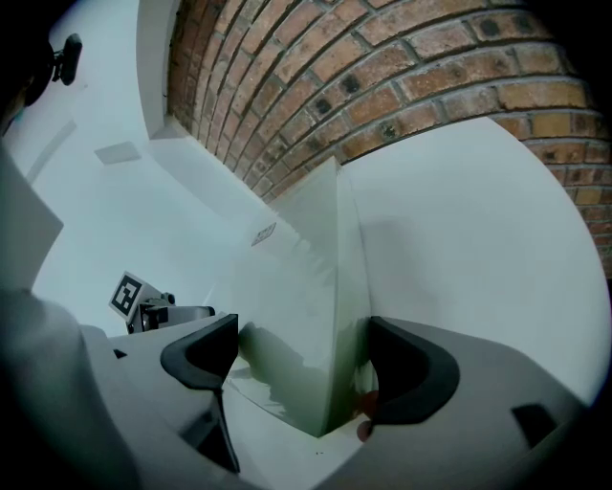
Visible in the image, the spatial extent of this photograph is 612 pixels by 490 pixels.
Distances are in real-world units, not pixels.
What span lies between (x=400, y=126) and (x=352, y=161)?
139 millimetres

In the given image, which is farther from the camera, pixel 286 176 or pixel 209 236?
pixel 209 236

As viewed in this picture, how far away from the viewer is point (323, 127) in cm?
28.6

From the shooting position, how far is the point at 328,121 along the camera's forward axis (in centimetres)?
26.7

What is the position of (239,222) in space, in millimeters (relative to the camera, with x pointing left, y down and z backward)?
(301, -105, -621)

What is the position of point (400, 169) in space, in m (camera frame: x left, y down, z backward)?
(-0.153, -0.123, -0.196)

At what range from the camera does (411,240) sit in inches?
5.22

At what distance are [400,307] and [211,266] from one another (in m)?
0.65

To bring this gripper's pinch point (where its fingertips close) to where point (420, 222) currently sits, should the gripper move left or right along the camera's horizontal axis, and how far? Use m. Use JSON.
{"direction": "right", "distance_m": 0.132}

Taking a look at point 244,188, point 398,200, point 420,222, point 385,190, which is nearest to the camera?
point 420,222

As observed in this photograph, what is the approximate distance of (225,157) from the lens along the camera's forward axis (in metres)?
0.51

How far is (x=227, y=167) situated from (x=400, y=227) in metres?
0.71

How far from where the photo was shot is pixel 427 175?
0.489 ft

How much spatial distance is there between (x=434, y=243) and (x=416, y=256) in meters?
0.02

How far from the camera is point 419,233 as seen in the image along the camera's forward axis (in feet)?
0.42

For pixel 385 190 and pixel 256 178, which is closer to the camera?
pixel 385 190

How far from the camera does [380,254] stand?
0.510ft

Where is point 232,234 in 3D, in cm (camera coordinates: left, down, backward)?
(32.3, -4.7, -60.2)

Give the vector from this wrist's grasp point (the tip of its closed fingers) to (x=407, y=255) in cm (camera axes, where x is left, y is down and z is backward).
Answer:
(-11.0, -4.4, -2.2)

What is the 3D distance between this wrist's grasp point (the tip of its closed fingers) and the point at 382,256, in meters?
0.11

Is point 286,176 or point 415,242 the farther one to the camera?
point 286,176

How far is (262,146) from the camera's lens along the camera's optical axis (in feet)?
1.33

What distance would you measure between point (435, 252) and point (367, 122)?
292 mm

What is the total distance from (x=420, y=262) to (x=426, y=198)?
85 mm

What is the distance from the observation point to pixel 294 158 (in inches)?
15.64

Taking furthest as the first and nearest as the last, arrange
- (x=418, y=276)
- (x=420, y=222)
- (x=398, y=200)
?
(x=398, y=200) → (x=420, y=222) → (x=418, y=276)
